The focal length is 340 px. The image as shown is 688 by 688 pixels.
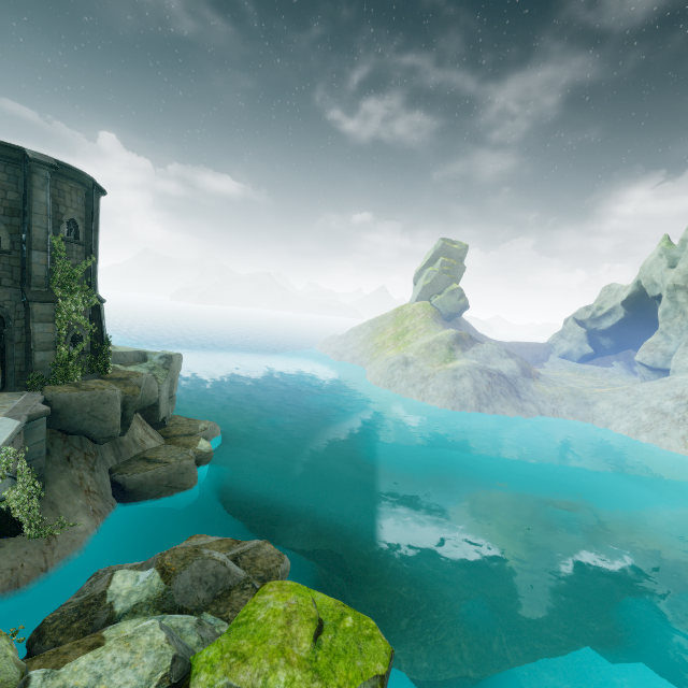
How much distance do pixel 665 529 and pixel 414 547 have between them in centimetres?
1825

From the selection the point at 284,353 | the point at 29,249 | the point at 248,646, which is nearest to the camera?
the point at 248,646

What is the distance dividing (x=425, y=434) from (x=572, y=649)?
19756 mm

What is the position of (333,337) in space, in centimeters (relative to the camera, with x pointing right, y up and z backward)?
(-235, 161, -7925)

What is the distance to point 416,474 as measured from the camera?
30.6 meters

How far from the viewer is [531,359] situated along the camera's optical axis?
65.2 metres

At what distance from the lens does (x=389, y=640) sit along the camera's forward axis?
1778 cm

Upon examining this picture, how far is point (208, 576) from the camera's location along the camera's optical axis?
33.1ft

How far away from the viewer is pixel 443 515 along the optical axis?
2780 cm

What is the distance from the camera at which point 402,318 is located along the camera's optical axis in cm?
6594

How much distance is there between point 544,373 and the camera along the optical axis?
5694 centimetres

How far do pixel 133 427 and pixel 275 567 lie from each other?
11.5 metres

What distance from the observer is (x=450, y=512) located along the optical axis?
91.7 ft

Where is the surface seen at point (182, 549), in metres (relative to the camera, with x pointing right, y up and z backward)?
(-4.96, -6.31, -10.54)

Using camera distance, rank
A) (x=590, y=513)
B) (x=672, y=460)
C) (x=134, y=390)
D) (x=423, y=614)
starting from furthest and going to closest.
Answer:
(x=672, y=460) → (x=590, y=513) → (x=423, y=614) → (x=134, y=390)

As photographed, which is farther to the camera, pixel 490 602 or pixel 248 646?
pixel 490 602

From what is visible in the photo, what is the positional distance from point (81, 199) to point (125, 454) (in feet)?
41.2

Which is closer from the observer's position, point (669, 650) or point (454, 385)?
point (669, 650)

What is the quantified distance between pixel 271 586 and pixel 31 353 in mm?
13721

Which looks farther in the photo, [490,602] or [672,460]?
[672,460]

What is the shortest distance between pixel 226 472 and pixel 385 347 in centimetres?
3775

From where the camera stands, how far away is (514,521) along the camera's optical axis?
27203 mm

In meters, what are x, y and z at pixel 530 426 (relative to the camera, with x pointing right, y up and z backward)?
(19.77, -8.72, -36.47)
